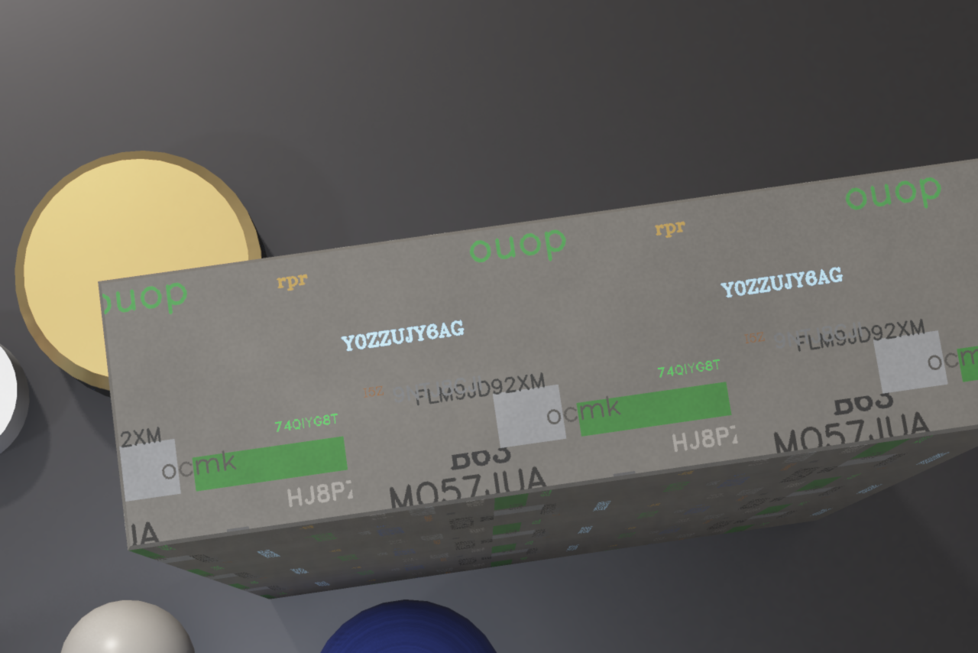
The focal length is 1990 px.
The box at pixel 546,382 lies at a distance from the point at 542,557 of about 26.8 centimeters.
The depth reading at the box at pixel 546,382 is 42.4 centimeters.
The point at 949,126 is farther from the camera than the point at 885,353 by 30.0 centimeters.
